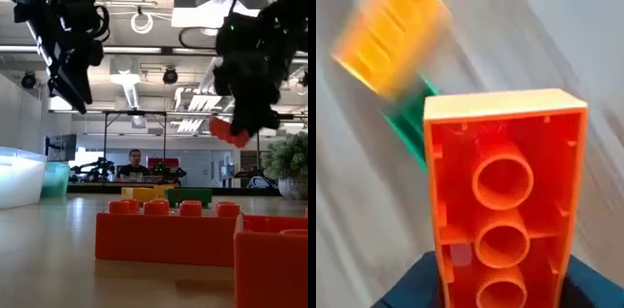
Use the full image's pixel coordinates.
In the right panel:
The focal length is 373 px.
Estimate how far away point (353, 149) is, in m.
0.248
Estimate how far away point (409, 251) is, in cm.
23.3
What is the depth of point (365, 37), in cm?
22.0
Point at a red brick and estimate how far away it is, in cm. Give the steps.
Location: (506, 219)
Endpoints: (433, 224), (574, 216)
Size in the image = sqrt((574 - 433)^2 + (224 - 216)^2) = 141 px
Real size: about 3.2 cm
Depth = focal length * real size / size in the image = 373 * 3.2 / 141 = 8.5 cm
